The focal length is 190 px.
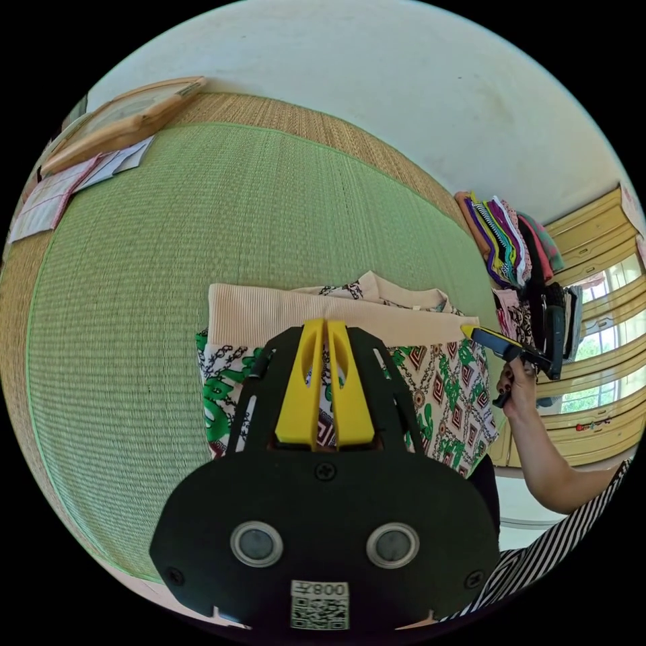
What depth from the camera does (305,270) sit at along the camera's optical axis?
447 millimetres

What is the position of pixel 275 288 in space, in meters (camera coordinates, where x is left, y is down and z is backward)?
(0.116, -0.094, -0.402)

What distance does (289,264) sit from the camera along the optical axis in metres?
0.431

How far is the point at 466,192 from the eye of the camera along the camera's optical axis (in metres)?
1.283

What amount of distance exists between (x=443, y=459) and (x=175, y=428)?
0.847 metres

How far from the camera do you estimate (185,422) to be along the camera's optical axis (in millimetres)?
281

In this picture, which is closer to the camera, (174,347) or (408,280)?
(174,347)

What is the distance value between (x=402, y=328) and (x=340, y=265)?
10.28 inches

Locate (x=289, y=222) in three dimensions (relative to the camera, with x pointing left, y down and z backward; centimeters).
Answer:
(10.3, -29.1, -45.3)

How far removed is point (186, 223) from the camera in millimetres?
324

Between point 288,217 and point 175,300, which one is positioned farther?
point 288,217

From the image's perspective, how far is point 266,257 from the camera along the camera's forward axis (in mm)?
407

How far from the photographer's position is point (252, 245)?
39.9cm

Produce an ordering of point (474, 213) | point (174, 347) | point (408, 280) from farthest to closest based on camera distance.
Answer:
point (474, 213) → point (408, 280) → point (174, 347)

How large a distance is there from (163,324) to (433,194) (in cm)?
167.3

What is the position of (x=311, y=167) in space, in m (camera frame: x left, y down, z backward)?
(0.059, -0.599, -0.537)

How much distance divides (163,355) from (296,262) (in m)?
0.362

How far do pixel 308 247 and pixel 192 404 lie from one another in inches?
17.94

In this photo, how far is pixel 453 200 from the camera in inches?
52.19

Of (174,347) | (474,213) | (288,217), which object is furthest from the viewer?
(474,213)

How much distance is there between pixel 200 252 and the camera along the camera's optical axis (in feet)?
1.104

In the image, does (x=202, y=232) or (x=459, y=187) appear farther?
(x=459, y=187)

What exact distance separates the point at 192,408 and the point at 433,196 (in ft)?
5.566
